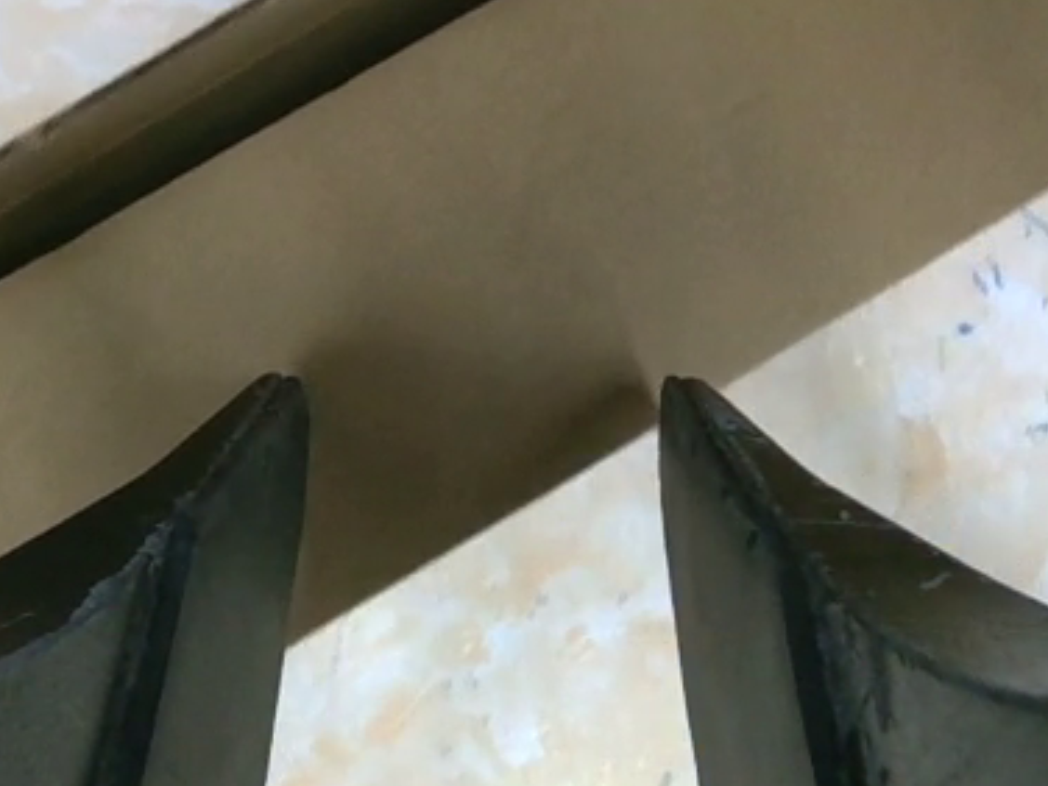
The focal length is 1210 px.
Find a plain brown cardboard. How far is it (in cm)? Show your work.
Position in the image: (700, 135)
Opposite edges: (274, 126), (498, 515)
Size in the image = sqrt((498 - 274)^2 + (515 - 126)^2) = 449 px
Real size ≈ 5.9 cm
Depth = focal length * real size / size in the image = 1210 * 5.9 / 449 = 15.9 cm
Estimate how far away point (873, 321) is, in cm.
33.9
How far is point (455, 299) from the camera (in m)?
0.157
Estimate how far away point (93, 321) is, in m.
0.155
